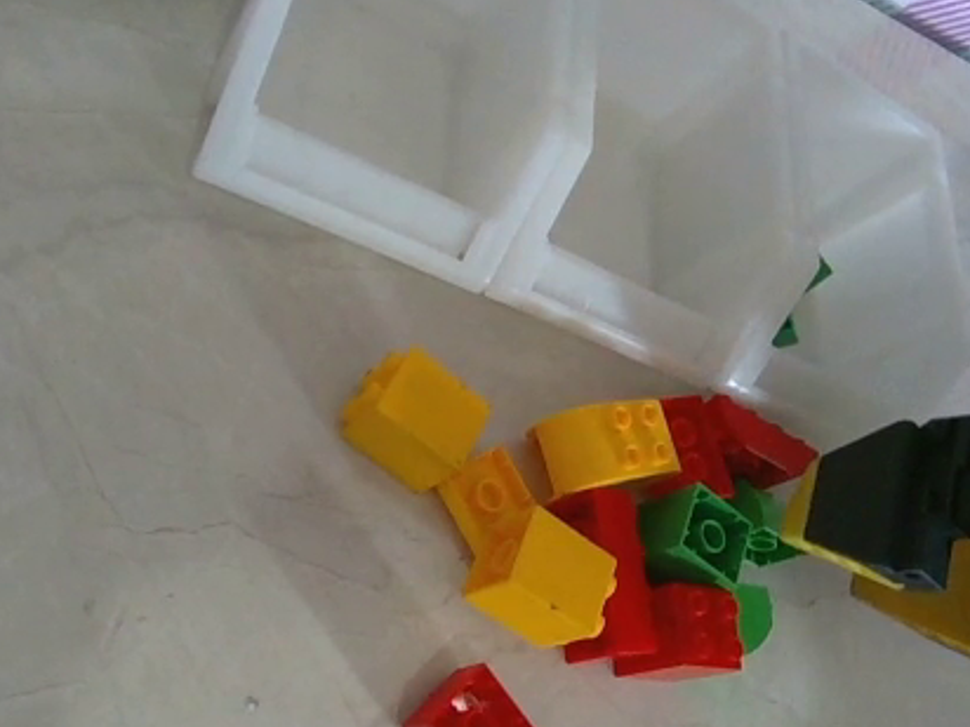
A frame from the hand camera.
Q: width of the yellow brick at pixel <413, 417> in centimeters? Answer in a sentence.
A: To grasp the yellow brick at pixel <413, 417>, the gripper must open about 4.7 centimeters.
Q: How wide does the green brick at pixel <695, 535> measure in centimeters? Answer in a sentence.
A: The green brick at pixel <695, 535> measures 4.4 centimeters across.
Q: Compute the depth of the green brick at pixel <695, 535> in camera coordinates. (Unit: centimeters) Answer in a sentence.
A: In this image, the depth of the green brick at pixel <695, 535> is roughly 36.7 centimeters.
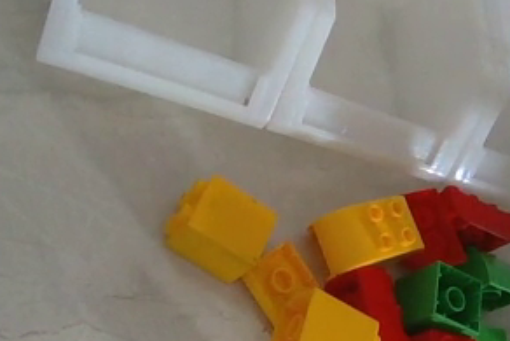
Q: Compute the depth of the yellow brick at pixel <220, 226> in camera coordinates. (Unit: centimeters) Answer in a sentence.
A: In this image, the depth of the yellow brick at pixel <220, 226> is roughly 32.3 centimeters.
